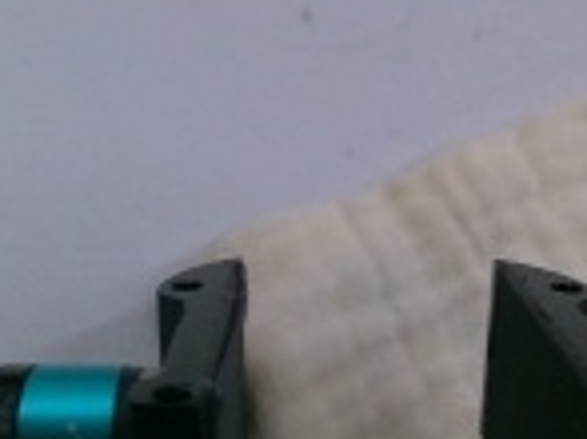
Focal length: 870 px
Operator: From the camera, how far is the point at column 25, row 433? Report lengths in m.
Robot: 0.076 meters
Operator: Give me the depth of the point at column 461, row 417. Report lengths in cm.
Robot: 10.0 centimeters
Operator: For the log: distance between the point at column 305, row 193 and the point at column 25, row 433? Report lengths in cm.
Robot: 6.9 centimeters
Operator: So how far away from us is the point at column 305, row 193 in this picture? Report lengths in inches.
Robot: 5.3 inches
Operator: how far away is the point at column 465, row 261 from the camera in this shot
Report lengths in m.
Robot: 0.119 meters
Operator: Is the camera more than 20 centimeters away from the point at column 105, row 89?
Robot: no
